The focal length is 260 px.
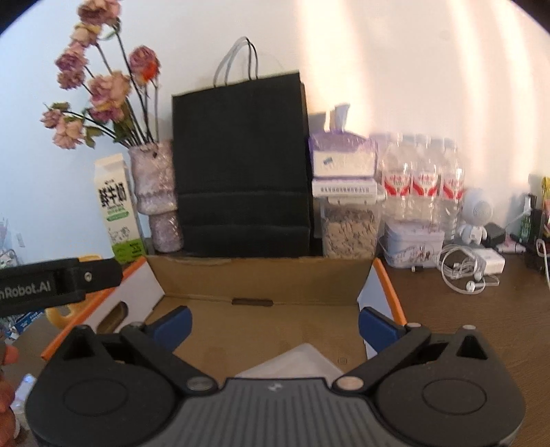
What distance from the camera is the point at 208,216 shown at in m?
0.482

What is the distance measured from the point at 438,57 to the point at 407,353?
1.962ft

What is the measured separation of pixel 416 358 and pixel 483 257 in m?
0.442

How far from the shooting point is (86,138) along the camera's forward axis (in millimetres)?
388

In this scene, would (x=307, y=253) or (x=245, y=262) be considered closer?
(x=245, y=262)

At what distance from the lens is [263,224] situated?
46.0 cm

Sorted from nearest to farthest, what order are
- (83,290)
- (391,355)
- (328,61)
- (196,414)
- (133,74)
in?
1. (196,414)
2. (391,355)
3. (83,290)
4. (133,74)
5. (328,61)

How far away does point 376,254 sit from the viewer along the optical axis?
0.461 m

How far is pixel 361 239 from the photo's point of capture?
0.428 m

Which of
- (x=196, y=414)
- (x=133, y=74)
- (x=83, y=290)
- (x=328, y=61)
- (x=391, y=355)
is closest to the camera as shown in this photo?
(x=196, y=414)

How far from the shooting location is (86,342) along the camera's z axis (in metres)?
0.066

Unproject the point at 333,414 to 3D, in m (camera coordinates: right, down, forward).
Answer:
(0.012, 0.035, 0.045)

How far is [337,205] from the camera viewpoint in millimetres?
409

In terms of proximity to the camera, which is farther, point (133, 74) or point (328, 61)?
point (328, 61)

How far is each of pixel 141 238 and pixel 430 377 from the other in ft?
1.896

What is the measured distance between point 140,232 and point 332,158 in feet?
1.396

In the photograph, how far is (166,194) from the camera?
481 millimetres

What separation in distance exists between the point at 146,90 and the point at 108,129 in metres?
0.154

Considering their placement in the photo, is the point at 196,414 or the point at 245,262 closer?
the point at 196,414

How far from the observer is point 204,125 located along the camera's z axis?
410 mm

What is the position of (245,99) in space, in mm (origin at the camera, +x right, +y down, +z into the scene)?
(-51, -249, 376)

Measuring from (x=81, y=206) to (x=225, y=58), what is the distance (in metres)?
0.676

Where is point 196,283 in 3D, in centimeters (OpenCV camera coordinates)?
(-11.6, 5.2, 35.9)
